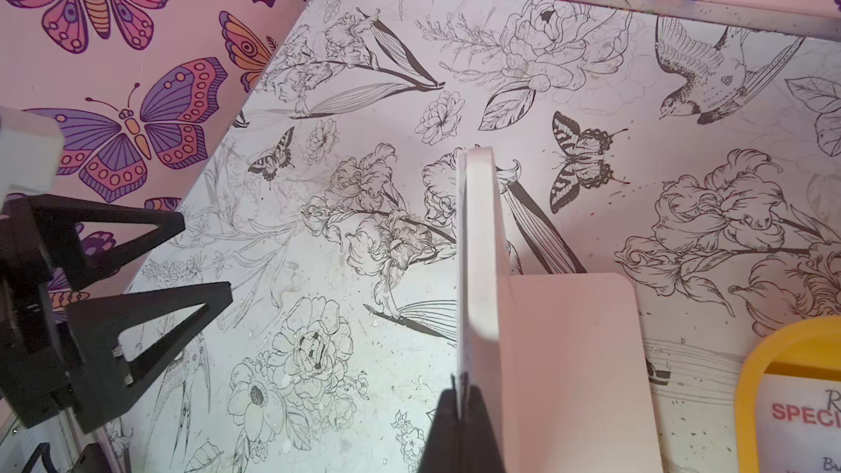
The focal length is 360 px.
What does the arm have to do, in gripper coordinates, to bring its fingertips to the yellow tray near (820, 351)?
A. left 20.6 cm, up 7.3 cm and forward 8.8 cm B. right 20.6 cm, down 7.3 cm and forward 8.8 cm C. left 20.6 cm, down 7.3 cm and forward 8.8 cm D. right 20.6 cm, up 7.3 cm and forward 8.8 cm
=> B.
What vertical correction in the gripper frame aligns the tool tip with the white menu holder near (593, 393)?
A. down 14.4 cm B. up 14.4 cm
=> A.
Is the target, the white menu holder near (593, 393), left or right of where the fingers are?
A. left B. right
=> B.
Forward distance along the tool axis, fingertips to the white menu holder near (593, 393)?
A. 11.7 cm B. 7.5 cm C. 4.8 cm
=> A.
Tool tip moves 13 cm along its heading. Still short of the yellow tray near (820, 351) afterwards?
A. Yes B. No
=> B.
